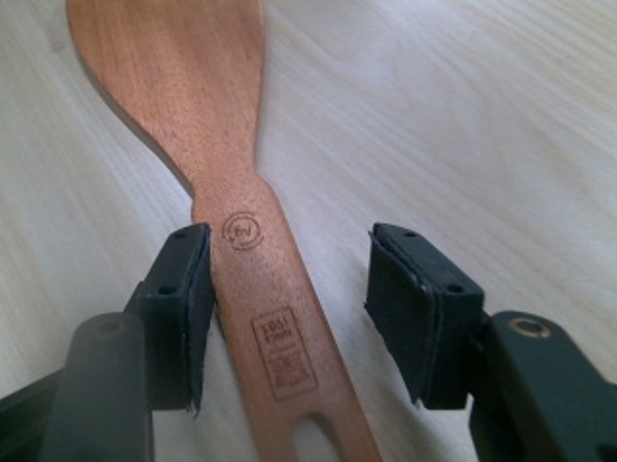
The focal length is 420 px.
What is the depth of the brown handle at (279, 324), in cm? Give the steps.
Real span: about 2.1 cm
Endpoints: (229, 344), (320, 309)
Apparent span = sqrt((320 - 229)^2 + (344 - 309)^2) = 97 px
Depth = focal length * real span / apparent span = 420 * 2.1 / 97 = 9.1 cm
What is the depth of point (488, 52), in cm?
14.8
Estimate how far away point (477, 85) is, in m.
0.142
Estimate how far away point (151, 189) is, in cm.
13.2
